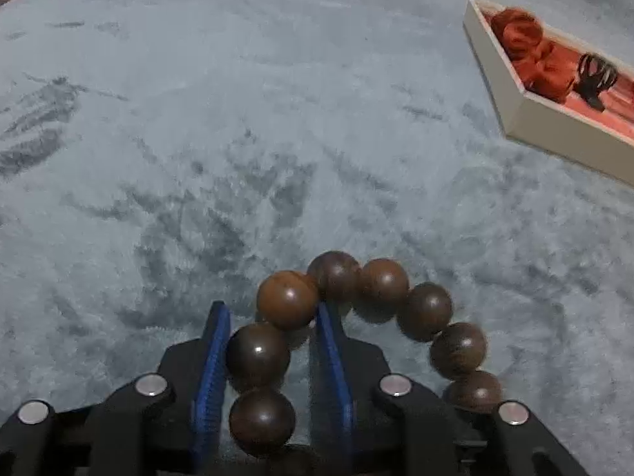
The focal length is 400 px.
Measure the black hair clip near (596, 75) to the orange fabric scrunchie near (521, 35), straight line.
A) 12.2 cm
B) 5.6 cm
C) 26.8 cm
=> A) 12.2 cm
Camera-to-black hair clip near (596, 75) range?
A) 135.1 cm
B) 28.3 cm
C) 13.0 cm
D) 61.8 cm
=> B) 28.3 cm
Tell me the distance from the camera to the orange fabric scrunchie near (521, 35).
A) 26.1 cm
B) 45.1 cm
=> A) 26.1 cm
